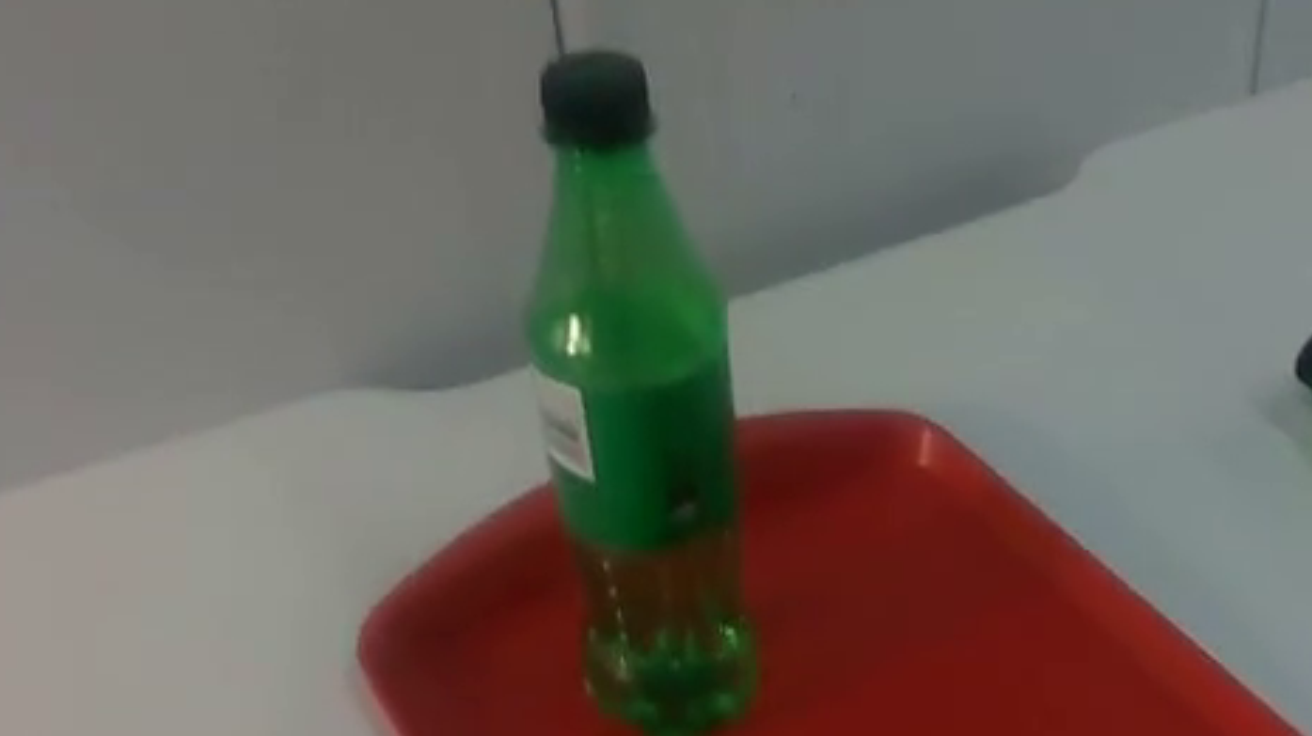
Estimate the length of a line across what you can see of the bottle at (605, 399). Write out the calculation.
Physical size ≈ 5.6 cm
Edges: (539, 405), (728, 389)
Size in pixels = sqrt((728 - 539)^2 + (405 - 389)^2) = 190 px
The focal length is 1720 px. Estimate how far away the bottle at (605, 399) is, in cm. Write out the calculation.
Distance from the camera = focal length * physical size / size in pixels = 1720 * 5.6 / 190 = 50.7 cm
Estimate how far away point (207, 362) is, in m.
0.741
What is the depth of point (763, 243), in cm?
86.1
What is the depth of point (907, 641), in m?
0.647
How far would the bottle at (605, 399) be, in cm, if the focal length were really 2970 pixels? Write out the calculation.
Distance from the camera = focal length * physical size / size in pixels = 2970 * 5.6 / 190 = 87.5 cm
